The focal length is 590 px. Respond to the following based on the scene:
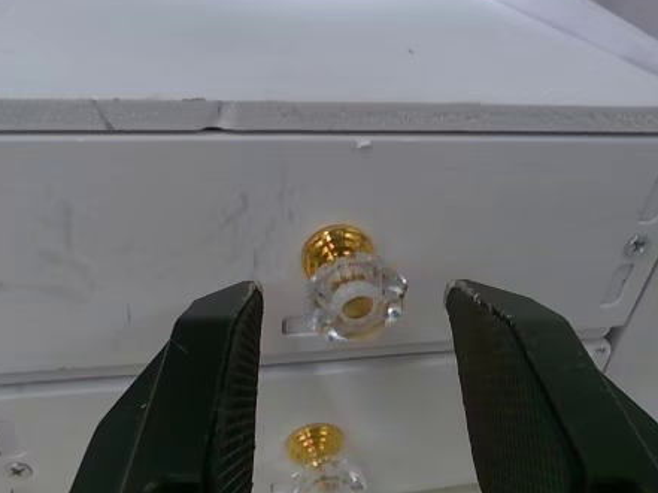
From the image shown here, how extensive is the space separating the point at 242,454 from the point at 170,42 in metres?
0.083

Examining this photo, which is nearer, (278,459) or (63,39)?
(63,39)

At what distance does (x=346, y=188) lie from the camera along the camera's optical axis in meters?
0.106

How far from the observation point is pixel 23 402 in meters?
0.117

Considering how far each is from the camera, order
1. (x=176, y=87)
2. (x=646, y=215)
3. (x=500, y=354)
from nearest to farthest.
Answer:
1. (x=500, y=354)
2. (x=176, y=87)
3. (x=646, y=215)

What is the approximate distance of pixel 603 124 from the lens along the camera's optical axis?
0.375 feet

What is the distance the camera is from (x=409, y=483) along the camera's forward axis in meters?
0.163

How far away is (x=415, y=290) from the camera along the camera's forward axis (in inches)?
4.82

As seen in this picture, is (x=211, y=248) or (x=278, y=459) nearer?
(x=211, y=248)

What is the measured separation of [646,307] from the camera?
0.145 metres

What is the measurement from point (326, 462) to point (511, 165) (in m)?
0.082

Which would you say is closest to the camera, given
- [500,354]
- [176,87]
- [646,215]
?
[500,354]

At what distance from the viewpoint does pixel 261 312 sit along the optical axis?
0.353ft

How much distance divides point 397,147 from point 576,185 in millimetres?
40

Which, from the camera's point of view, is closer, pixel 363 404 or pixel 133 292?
pixel 133 292

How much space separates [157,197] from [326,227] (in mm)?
31

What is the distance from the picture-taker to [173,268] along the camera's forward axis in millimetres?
107

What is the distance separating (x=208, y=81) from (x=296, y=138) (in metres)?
0.019

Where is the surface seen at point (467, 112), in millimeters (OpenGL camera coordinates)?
(25, 24, -106)

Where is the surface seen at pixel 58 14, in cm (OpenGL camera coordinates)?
(-6.4, 5.5, -13.4)

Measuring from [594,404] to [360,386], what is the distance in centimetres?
7.5

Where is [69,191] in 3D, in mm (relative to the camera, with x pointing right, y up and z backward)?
(-43, 9, -95)

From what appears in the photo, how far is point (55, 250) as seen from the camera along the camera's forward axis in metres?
0.100
